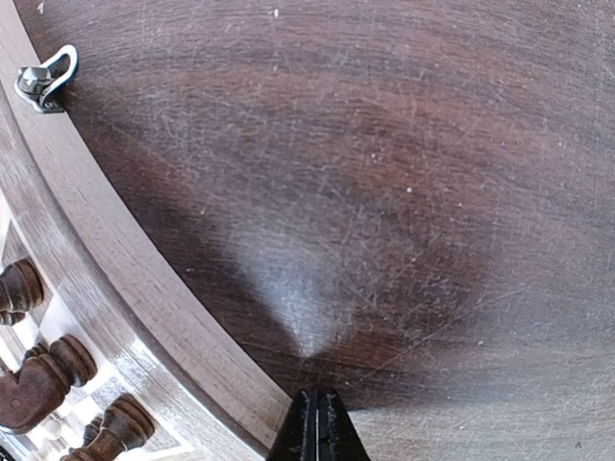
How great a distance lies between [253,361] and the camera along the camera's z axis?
91 mm

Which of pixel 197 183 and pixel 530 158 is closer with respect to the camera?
pixel 530 158

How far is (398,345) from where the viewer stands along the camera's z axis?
0.08m

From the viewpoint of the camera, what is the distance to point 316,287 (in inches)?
3.22

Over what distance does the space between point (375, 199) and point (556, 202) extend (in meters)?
0.04

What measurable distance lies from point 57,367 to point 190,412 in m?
0.05

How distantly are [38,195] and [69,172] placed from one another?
12 millimetres

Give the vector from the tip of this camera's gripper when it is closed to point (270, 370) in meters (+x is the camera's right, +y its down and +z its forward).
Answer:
(-0.015, -0.011, 0.002)

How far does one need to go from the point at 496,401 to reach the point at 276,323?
0.237ft

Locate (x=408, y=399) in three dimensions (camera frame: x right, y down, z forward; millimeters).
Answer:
(29, 51, 86)

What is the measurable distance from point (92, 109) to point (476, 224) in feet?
0.38

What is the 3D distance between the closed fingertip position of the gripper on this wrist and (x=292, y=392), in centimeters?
0.9

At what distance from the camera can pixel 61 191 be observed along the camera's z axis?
0.07 metres

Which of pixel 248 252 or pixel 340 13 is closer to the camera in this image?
pixel 340 13

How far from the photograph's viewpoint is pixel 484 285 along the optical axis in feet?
0.23

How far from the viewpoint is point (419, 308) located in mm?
77

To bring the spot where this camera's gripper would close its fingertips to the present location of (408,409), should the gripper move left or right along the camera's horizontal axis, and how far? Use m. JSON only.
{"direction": "right", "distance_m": 0.028}

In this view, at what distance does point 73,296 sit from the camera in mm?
70

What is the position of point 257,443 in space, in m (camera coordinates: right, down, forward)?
(-0.014, 0.057, 0.072)

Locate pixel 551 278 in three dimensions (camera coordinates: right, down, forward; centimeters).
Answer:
(6.0, 1.3, 6.6)

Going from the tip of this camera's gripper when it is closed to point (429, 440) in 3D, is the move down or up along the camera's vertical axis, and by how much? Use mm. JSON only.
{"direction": "down", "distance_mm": 17}

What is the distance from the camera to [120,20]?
2.89 inches

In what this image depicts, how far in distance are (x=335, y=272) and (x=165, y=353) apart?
0.05 metres

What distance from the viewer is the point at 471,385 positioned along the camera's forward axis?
0.261 feet
